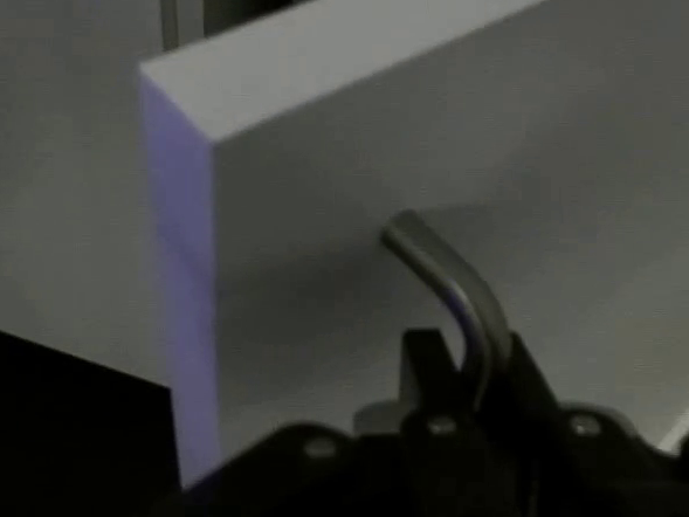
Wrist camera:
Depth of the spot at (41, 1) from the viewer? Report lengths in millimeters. 593 millimeters
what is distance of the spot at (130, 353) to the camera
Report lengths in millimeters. 943 millimeters
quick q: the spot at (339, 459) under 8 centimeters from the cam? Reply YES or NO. NO
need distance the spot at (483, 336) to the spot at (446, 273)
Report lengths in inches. 0.5 inches
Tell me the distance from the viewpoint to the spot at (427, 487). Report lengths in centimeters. 10.4 centimeters
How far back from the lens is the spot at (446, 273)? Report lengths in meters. 0.141 meters
